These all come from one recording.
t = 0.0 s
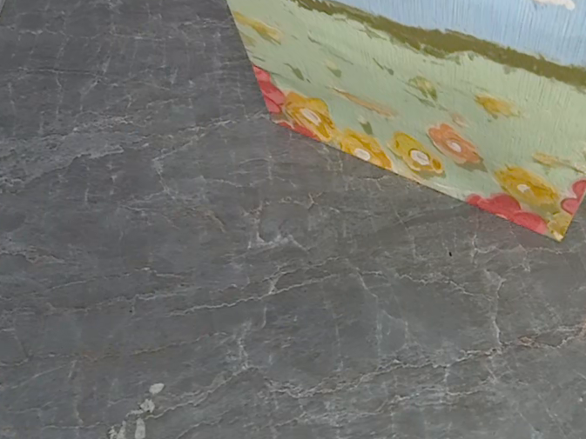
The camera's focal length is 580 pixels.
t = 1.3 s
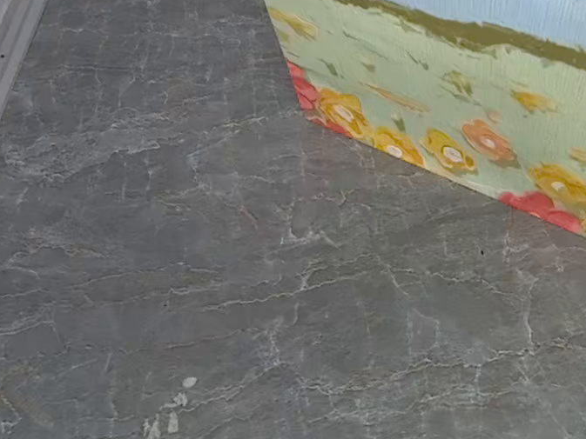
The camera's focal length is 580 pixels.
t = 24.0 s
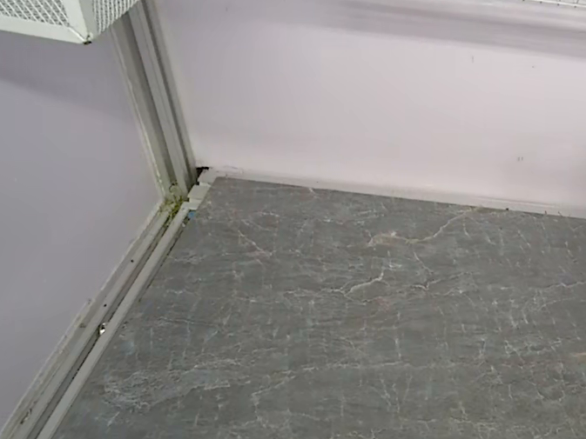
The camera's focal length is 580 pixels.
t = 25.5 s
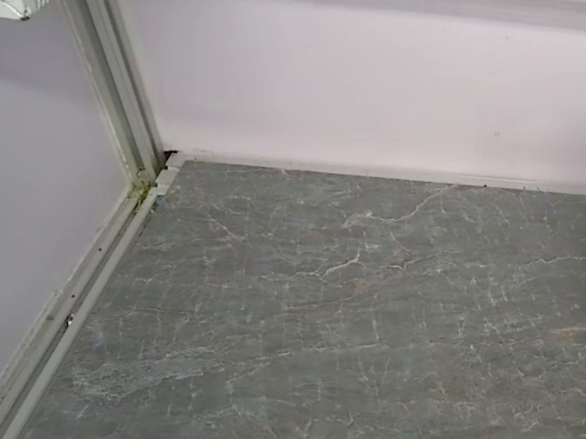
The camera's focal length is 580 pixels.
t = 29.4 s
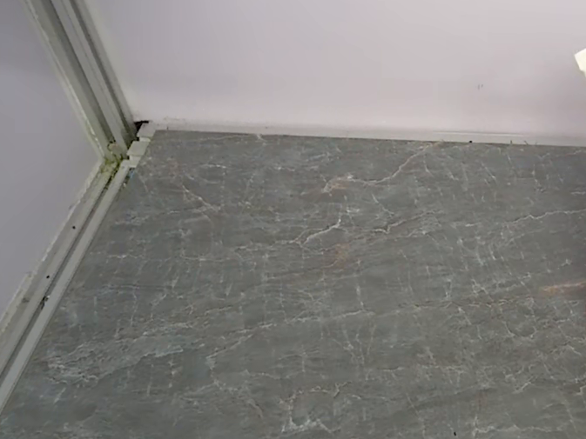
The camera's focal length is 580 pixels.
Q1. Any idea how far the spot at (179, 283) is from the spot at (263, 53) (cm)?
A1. 25

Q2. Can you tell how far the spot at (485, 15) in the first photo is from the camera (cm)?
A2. 23

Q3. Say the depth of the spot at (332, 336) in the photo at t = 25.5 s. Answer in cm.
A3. 52

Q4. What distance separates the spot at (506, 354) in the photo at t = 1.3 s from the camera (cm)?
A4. 32

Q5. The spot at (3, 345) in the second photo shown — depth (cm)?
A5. 40

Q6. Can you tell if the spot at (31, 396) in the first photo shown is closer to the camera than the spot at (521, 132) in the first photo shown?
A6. No

